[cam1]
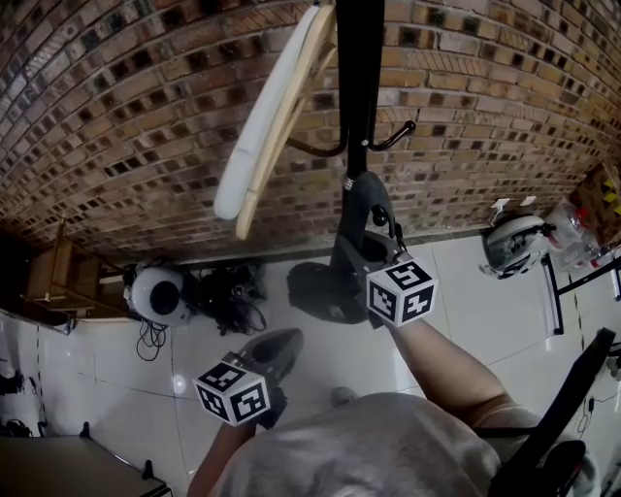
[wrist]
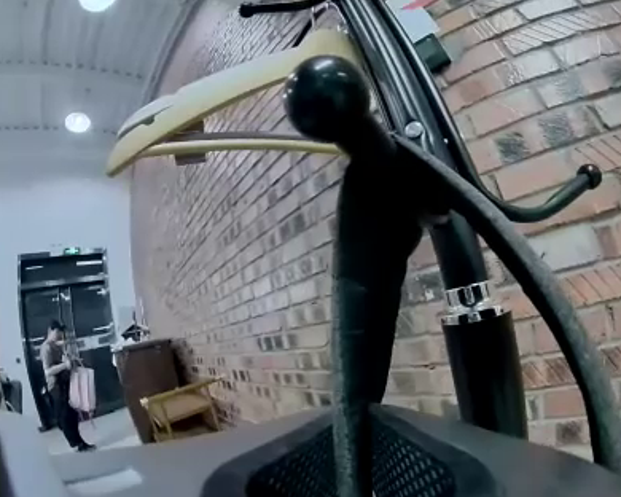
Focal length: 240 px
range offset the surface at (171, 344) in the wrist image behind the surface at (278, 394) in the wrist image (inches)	36.3
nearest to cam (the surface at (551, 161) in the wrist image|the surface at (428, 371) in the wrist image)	surface at (551, 161) in the wrist image
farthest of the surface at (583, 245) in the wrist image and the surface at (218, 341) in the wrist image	surface at (218, 341) in the wrist image
